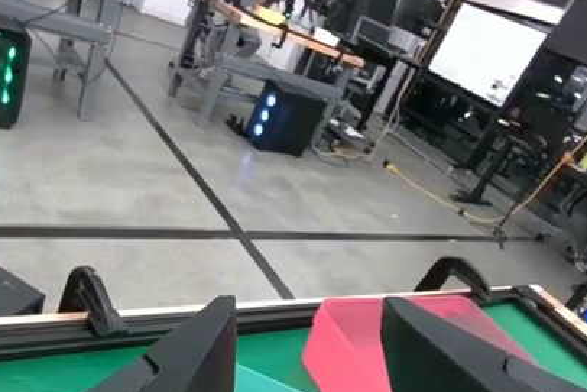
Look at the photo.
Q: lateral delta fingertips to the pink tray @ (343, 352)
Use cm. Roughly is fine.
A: Right by 6 centimeters.
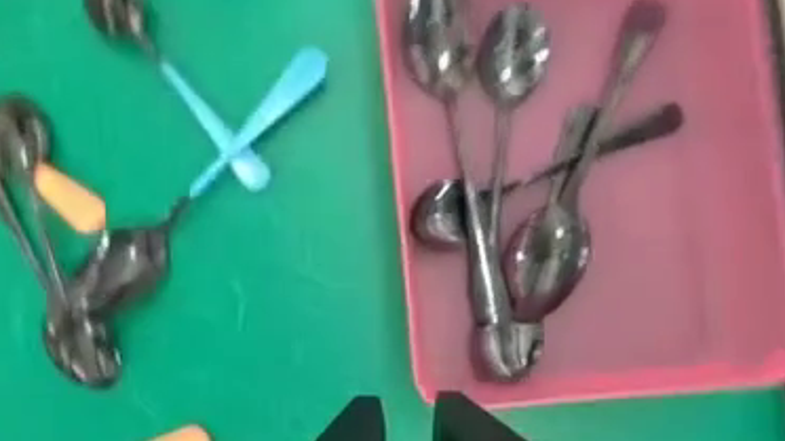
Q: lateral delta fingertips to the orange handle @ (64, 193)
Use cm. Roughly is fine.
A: Left by 17 centimeters.
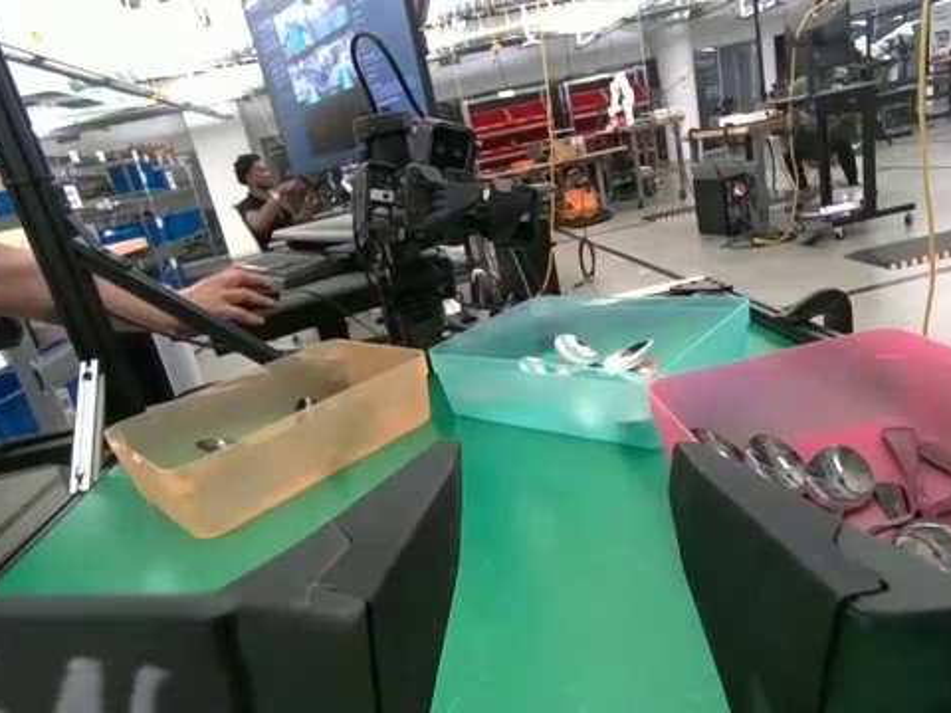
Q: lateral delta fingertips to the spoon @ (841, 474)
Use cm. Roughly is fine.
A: Right by 19 centimeters.
